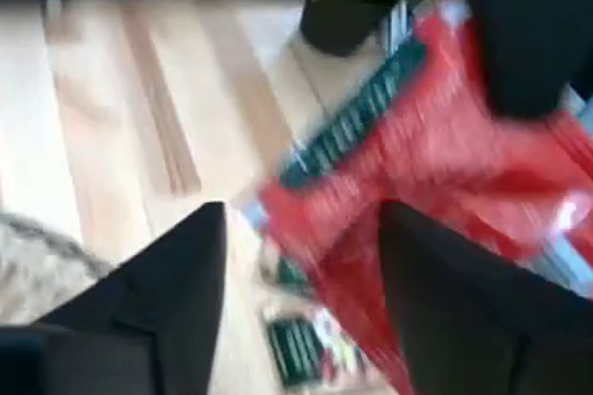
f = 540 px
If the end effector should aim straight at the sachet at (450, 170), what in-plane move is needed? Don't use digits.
three centimetres to the right, then one centimetre up
